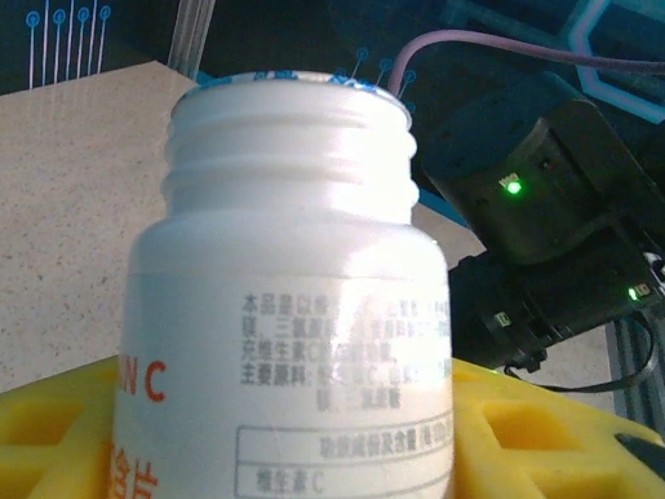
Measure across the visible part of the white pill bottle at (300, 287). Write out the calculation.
True size ≈ 4.2 cm
Edge pixels: (128, 287), (447, 287)
Apparent size = 447 - 128 = 319 px
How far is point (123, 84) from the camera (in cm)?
69.3
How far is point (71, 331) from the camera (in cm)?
35.2
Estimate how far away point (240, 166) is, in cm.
6.2
